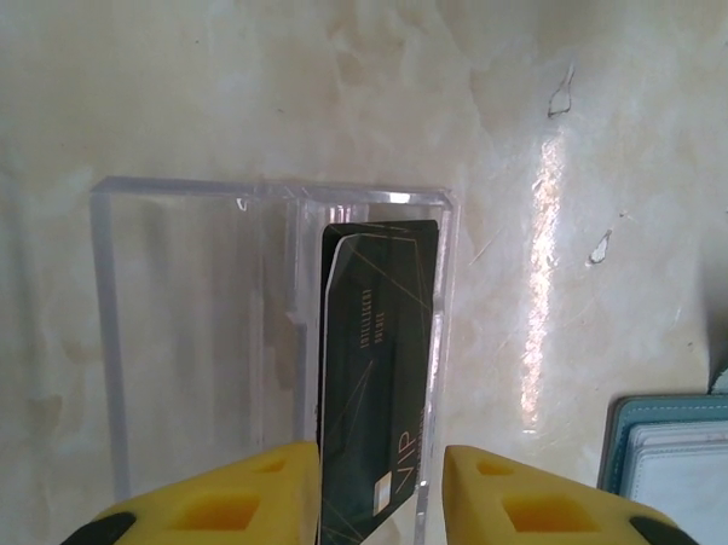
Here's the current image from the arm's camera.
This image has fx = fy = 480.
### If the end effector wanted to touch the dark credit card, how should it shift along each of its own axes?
Left 0.2 cm, up 0.3 cm and forward 3.2 cm.

